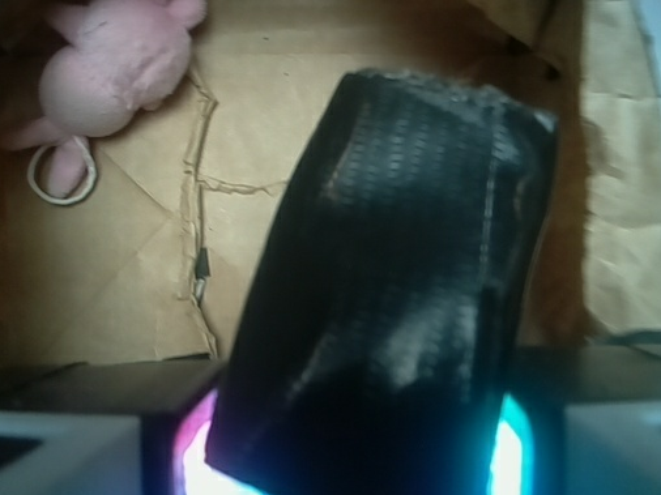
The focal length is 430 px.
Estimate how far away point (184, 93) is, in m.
0.20
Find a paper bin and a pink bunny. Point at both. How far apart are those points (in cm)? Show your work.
Paper bin: at (614, 176), depth ≈ 10.4 cm
Pink bunny: at (106, 52), depth ≈ 15.8 cm
Gap in the image plane ≈ 16.6 cm
Depth gap = 15.8 - 10.4 = 5.4 cm
Straight-line distance = √(gap in the image plane² + depth gap²) = √(16.6² + 5.4²) = 17.5 cm
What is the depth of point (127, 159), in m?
0.19
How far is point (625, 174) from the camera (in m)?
0.10
